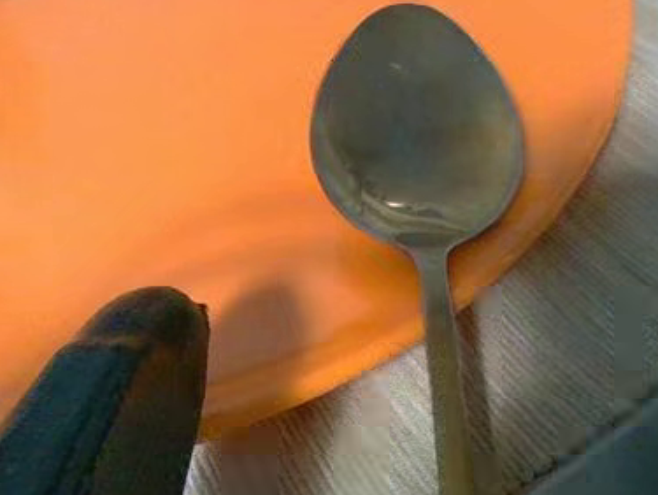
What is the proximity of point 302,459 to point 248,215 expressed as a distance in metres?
0.054

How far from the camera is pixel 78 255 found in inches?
5.82

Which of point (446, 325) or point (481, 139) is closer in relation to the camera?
point (446, 325)

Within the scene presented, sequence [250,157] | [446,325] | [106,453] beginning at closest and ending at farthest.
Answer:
[106,453] → [446,325] → [250,157]

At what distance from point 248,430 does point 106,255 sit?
5.0 centimetres

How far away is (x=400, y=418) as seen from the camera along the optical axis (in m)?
0.117

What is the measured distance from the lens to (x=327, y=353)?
0.121 meters

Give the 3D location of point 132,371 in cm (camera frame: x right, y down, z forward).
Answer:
(-2.0, 1.3, 7.5)

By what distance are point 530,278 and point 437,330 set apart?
3.0cm

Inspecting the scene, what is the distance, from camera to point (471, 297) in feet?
0.425

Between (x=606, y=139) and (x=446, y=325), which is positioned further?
(x=606, y=139)

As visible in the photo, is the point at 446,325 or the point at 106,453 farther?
the point at 446,325

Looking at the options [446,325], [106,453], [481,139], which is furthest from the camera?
[481,139]

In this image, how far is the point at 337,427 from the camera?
0.118m

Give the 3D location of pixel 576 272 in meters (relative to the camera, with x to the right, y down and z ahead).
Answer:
(0.048, 0.005, 0.134)

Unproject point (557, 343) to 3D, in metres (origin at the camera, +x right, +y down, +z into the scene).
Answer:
(0.041, 0.017, 0.124)

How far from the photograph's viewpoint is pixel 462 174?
13.2 centimetres

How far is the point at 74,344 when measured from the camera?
8.0 cm

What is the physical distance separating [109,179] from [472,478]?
10.4cm

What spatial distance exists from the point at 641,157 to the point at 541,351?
58mm

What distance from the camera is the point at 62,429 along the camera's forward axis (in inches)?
2.63

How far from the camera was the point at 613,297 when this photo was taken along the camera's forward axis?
0.129 metres

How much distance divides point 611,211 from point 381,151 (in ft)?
0.168
